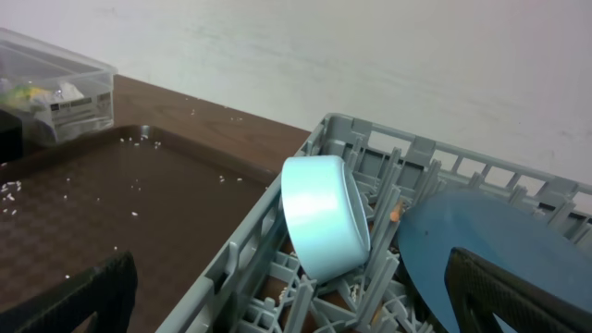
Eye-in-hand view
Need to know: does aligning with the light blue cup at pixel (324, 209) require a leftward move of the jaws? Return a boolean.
false

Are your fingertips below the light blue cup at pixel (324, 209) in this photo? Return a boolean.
True.

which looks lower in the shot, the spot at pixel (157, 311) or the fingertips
In the shot, the spot at pixel (157, 311) appears lower than the fingertips.

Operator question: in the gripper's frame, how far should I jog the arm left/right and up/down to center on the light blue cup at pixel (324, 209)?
Move the gripper 0.9 in right and 2.2 in down.

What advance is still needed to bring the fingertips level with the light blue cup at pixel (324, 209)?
4.8 in from the fingertips.

